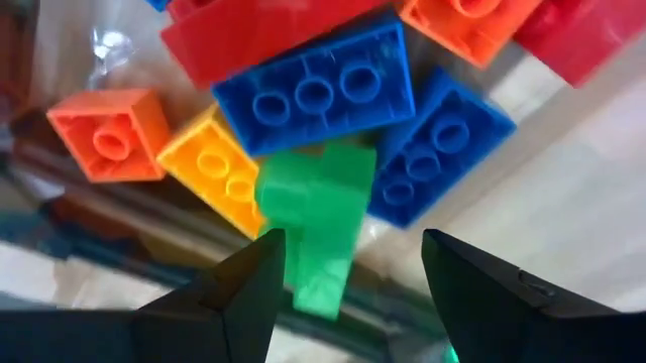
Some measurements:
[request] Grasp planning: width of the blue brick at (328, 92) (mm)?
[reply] Around 31mm, I'd say.
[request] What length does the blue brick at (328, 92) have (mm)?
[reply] About 63mm.
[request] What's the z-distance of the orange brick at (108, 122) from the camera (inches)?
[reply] That's 4.8in.
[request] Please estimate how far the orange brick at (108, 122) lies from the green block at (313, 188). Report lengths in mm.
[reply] Around 85mm, point to point.
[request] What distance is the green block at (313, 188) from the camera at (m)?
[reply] 0.104m from the camera.
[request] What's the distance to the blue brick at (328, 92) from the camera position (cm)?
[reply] Estimated at 11.2cm.
